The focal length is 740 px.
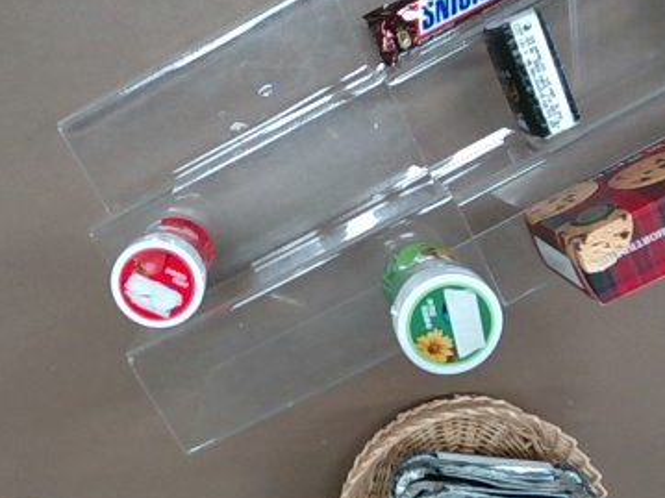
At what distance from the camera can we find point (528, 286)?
51.4 centimetres

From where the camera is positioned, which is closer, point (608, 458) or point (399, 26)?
point (399, 26)

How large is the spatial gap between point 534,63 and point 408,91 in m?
0.127

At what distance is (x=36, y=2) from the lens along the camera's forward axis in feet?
1.767

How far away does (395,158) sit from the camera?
0.579 metres

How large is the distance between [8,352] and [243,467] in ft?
0.719

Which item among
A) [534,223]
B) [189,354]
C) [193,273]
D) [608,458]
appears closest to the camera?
[193,273]

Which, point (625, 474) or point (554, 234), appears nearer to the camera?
point (554, 234)

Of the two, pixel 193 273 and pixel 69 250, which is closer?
pixel 193 273

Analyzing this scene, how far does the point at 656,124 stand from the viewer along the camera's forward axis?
1.903 feet

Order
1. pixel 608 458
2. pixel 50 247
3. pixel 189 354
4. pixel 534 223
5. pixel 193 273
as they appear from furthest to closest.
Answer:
pixel 608 458
pixel 50 247
pixel 189 354
pixel 534 223
pixel 193 273

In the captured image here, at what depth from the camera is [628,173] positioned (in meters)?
0.447

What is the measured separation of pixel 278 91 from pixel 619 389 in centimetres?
37.9

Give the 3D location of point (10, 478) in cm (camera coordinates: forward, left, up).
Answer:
(62.5, 27.8, -19.8)

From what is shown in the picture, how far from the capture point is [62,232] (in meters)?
0.579

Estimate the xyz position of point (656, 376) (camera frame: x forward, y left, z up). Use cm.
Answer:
(63.2, -27.3, -10.8)

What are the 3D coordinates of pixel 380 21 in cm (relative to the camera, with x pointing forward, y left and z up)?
(48.0, -3.1, 14.8)

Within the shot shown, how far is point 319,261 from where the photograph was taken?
19.74 inches

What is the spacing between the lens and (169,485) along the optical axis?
0.631 m

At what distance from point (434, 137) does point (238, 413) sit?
0.261m

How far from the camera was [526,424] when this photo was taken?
23.85 inches

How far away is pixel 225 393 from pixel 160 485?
16.5cm

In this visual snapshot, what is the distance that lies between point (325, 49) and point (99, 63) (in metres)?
0.171
